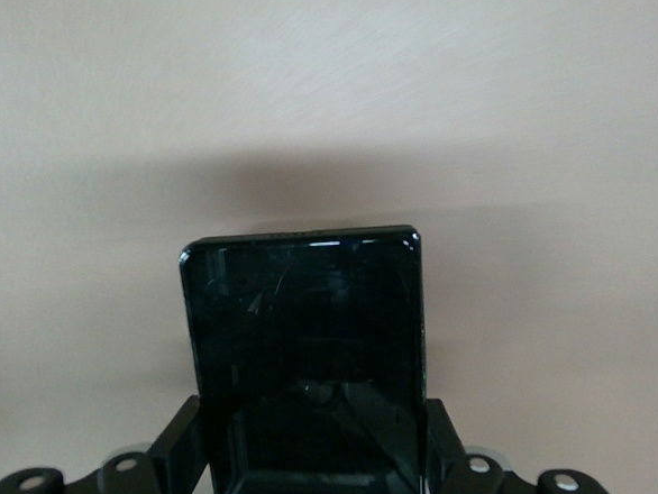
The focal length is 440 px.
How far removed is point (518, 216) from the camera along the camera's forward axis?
181mm

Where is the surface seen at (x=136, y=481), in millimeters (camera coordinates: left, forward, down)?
(45, 103, 55)

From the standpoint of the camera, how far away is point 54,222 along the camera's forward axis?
180mm

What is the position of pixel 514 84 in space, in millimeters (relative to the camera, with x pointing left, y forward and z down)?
(-72, 167, -63)

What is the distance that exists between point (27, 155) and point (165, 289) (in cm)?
7.4

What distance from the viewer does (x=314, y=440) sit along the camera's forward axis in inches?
5.33

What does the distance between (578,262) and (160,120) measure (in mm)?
184

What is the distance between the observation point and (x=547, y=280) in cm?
18.9

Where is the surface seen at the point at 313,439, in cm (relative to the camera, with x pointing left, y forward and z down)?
(0.5, 13.5, 6.0)

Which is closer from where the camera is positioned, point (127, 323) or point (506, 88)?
point (506, 88)

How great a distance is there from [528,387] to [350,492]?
11.2 cm

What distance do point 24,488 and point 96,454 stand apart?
12.8 cm

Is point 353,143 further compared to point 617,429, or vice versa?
point 617,429

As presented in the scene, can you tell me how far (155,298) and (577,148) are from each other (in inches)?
7.39

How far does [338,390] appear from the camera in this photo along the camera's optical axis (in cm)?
13.2

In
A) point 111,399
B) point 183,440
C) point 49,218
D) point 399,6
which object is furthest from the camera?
point 111,399

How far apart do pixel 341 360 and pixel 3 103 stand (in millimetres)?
159

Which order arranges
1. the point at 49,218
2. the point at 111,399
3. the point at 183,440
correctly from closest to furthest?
the point at 183,440
the point at 49,218
the point at 111,399

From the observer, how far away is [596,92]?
0.549ft

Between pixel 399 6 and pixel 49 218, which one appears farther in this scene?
pixel 49 218

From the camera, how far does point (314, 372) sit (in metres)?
0.13

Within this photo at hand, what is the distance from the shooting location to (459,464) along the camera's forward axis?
0.358ft

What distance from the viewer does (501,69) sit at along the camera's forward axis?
165 mm
